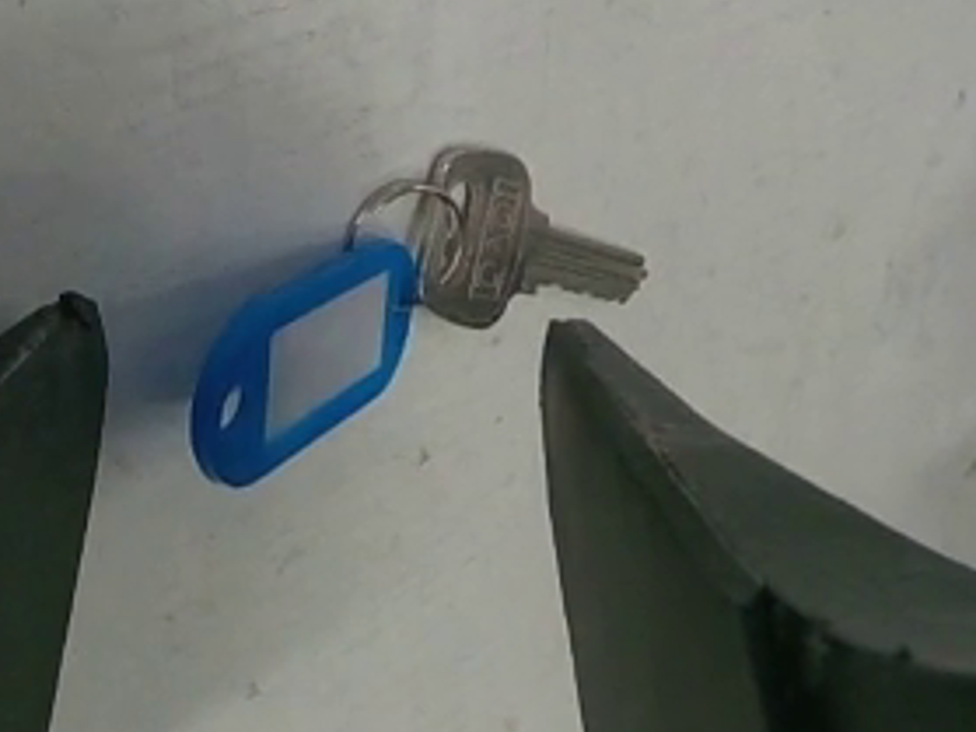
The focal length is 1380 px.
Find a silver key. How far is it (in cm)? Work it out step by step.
Location: (501, 253)
Endpoints: (455, 324), (543, 215)
Size in the image = √((543 - 455)² + (324 - 215)²) = 140 px
True size ≈ 2.1 cm
Depth = focal length · true size / size in the image = 1380 · 2.1 / 140 = 20.7 cm
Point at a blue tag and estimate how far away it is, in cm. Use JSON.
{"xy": [271, 397], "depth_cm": 16.5}
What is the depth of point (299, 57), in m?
0.170
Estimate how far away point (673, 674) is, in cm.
8.5
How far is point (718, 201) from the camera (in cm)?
23.4
